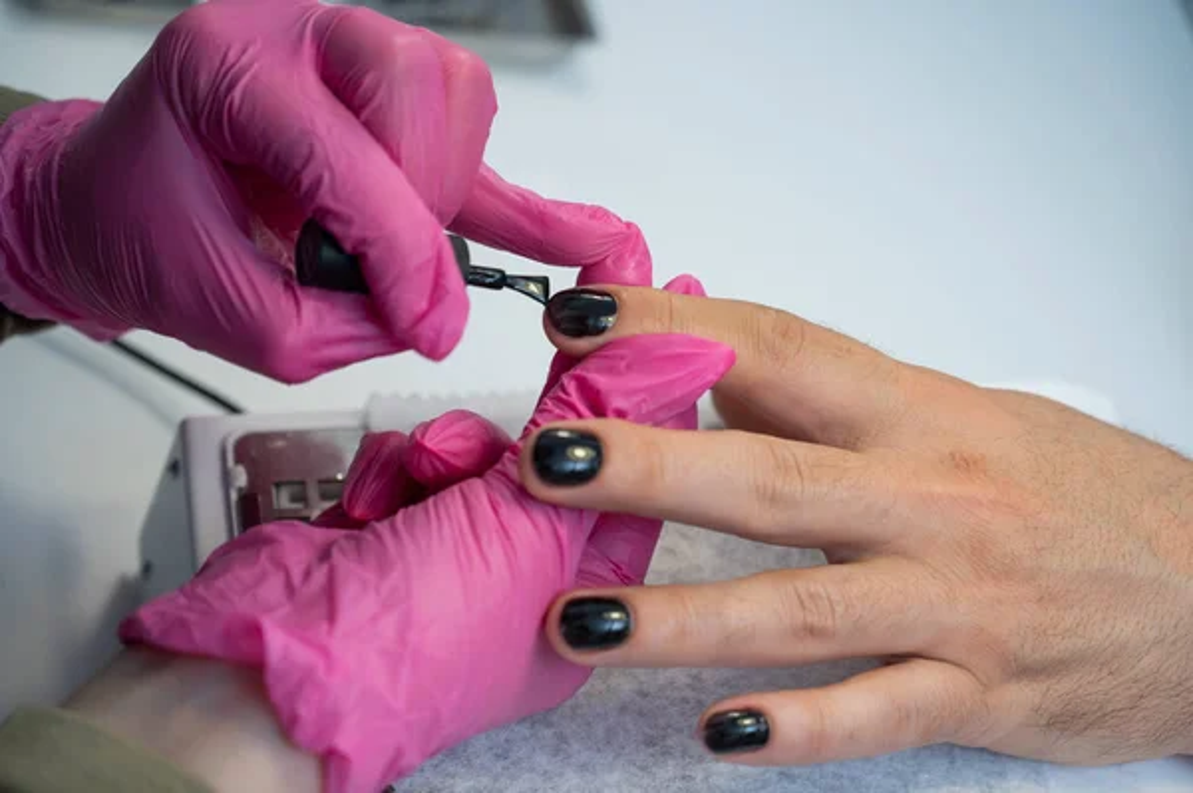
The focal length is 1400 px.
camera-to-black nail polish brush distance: 31.8 cm.
